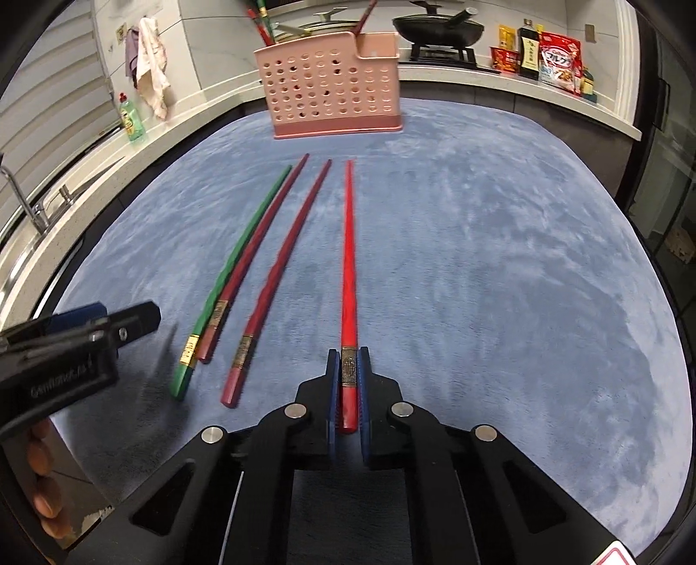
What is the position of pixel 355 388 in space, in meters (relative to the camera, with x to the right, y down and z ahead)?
(0.003, 0.042, 0.113)

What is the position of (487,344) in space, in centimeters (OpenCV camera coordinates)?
(7.0, 2.6, 12.2)

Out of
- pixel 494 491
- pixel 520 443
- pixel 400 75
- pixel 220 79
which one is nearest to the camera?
pixel 494 491

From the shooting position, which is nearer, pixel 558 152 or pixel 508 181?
pixel 508 181

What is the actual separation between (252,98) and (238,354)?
0.815m

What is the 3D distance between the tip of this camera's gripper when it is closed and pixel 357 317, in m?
0.027

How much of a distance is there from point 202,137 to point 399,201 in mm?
601

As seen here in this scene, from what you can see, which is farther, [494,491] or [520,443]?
[520,443]

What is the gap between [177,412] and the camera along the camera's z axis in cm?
11.5

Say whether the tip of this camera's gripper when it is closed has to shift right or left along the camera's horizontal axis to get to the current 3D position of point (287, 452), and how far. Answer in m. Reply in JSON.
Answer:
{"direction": "left", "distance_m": 0.017}

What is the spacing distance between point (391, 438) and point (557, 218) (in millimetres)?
223

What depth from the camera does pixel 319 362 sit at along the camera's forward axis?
128 mm

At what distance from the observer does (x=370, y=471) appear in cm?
9.4

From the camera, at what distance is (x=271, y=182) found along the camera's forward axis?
246 mm

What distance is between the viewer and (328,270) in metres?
0.165

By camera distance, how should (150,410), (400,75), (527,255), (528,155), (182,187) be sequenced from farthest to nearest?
(400,75) → (182,187) → (528,155) → (527,255) → (150,410)

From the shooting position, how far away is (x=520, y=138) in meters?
0.285

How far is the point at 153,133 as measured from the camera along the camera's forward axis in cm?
68.8

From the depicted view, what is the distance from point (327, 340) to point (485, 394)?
3.24 inches

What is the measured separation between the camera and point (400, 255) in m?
0.165

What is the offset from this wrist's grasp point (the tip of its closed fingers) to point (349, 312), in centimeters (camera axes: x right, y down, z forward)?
(-0.1, -2.6, 1.1)

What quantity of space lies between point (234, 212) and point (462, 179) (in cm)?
21.0

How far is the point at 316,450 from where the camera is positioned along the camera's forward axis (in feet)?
0.209

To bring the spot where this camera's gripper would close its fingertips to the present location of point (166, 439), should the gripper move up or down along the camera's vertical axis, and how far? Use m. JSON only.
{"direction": "down", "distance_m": 0.043}

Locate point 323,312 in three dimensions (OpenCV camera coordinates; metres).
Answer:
(-0.014, 0.011, 0.146)

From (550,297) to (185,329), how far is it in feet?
0.752

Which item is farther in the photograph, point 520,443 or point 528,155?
point 528,155
